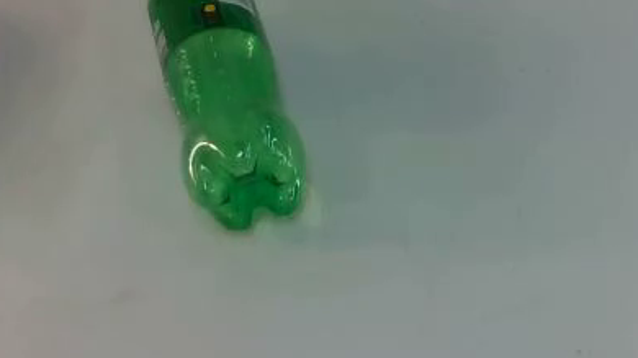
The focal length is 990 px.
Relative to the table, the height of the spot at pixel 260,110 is 2.1 inches.
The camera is 15.3 inches above the table.
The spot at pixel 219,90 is 2.3 inches above the table.
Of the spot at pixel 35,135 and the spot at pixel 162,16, the spot at pixel 35,135 is lower.
